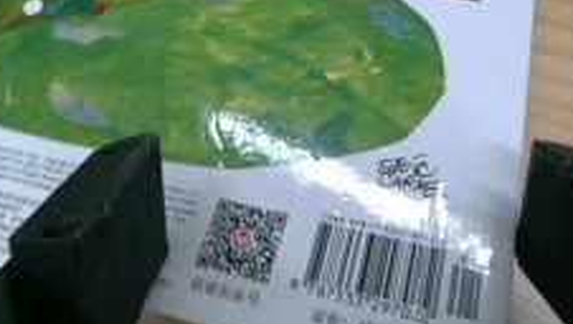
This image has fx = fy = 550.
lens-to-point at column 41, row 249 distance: 63 mm
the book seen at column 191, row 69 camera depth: 117 mm
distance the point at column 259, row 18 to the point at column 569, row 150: 72 mm
